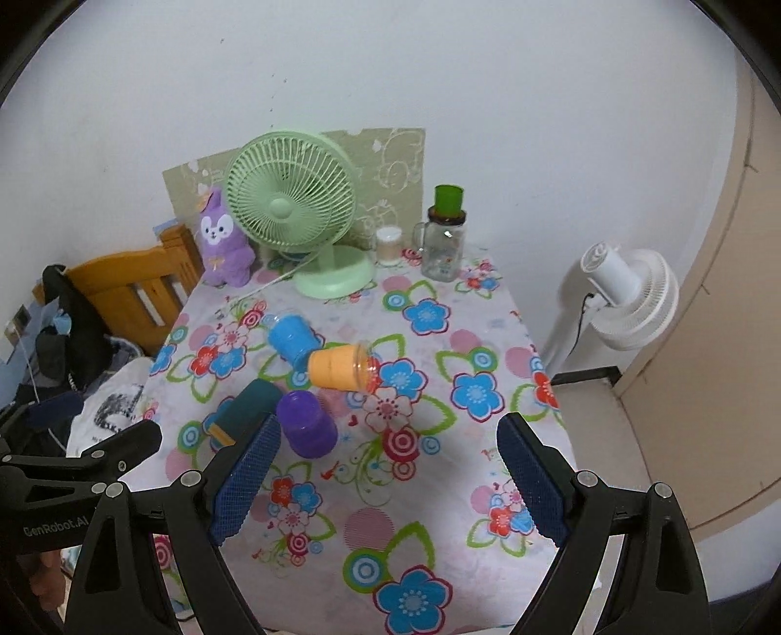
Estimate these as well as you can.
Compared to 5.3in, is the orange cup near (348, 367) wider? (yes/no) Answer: no
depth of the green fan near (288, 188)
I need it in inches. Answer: The camera sees the green fan near (288, 188) at a depth of 14.7in.
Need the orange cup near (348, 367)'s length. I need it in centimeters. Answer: Tip to tip, the orange cup near (348, 367) measures about 10.5cm.
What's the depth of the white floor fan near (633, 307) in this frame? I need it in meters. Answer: The z-distance from the camera to the white floor fan near (633, 307) is 0.556m.
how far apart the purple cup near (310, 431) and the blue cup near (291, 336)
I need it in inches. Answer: The distance from the purple cup near (310, 431) to the blue cup near (291, 336) is 6.6in.
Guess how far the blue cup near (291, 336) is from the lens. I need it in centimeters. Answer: The estimated depth of the blue cup near (291, 336) from the camera is 43.7cm.
